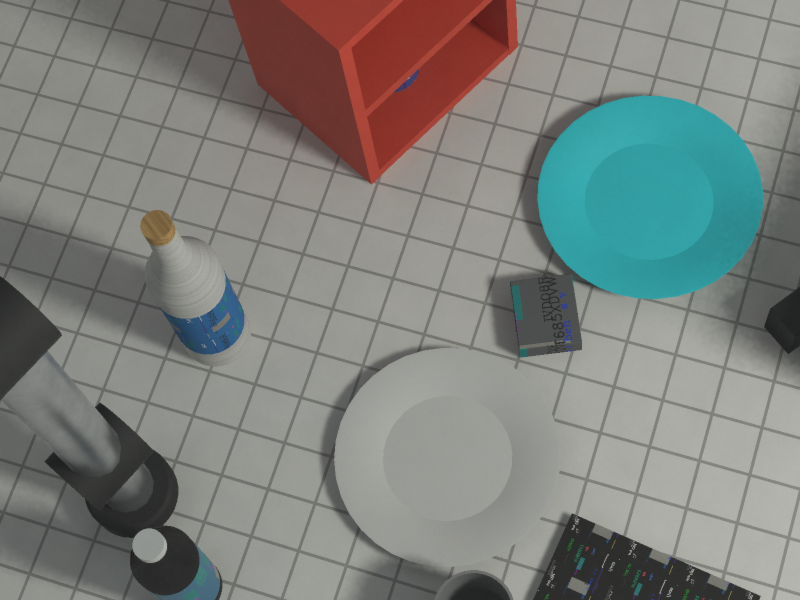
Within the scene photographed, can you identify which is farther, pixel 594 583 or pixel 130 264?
pixel 130 264

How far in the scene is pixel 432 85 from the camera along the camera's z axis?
1.905m

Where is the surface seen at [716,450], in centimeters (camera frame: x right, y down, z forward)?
(33.2, 15.8, 173.5)

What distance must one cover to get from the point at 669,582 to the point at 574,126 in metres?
0.522

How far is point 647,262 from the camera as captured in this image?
5.947ft

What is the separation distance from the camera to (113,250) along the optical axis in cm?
188.1

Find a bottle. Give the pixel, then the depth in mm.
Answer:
(194,293), 1638 mm

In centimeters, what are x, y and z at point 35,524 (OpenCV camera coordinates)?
(-39.0, 24.0, 177.2)

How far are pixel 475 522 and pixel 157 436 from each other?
1.179ft

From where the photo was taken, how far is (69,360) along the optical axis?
183.7 cm

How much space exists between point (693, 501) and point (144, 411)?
1.959 ft

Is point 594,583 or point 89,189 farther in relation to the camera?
point 89,189

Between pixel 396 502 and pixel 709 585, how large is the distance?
13.09 inches

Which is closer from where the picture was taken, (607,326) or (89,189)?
(607,326)

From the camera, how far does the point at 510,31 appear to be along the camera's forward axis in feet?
6.175

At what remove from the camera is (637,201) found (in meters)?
1.841

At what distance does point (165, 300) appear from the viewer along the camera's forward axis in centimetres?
164.5

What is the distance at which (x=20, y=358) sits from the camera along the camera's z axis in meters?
1.267
